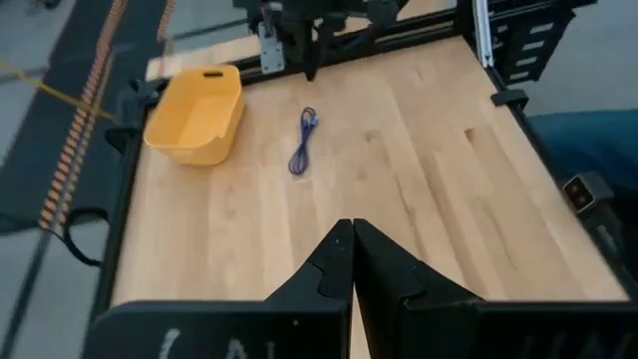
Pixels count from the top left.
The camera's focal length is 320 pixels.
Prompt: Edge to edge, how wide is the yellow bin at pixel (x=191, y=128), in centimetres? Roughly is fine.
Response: 16 cm

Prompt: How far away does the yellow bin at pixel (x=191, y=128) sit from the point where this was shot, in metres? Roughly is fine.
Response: 0.67 m

